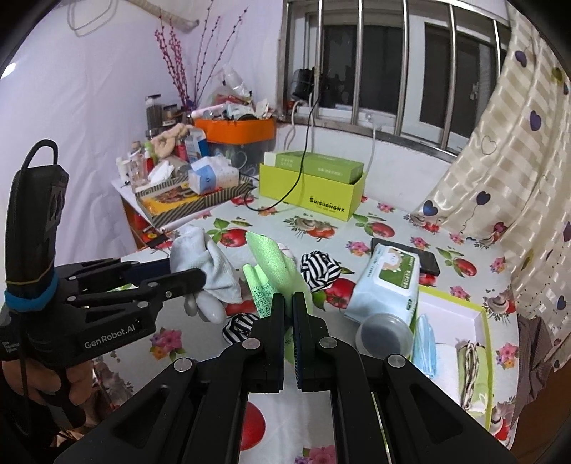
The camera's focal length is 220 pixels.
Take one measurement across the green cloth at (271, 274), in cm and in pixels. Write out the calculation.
Physical size ≈ 3.2 cm
Edges: (248, 283), (295, 266)
Apparent size = √((295 - 248)² + (283 - 266)²) = 50 px
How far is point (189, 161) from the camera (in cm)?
78.0
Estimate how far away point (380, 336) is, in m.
0.214
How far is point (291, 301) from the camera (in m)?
0.122
